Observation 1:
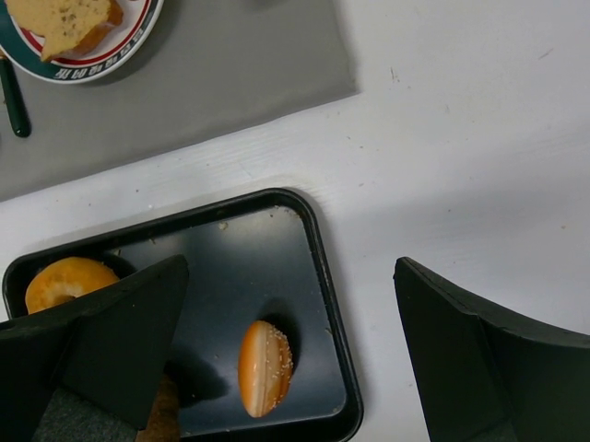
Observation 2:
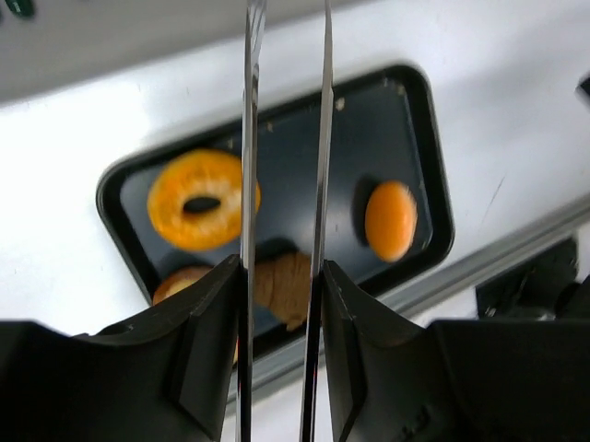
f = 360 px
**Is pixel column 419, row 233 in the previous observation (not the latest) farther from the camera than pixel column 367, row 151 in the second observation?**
No

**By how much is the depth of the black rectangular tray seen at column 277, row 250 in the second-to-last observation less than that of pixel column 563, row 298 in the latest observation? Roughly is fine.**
13 cm

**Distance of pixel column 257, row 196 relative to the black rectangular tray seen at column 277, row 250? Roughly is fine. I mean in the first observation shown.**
Approx. 6 cm

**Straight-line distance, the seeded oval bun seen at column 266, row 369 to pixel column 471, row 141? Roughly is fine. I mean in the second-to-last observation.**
Approx. 26 cm

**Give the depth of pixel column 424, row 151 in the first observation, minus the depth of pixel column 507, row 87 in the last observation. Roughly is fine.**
-12 cm

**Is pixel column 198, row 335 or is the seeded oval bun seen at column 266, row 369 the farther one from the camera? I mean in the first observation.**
Pixel column 198, row 335

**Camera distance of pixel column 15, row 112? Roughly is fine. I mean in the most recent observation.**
Approx. 28 cm

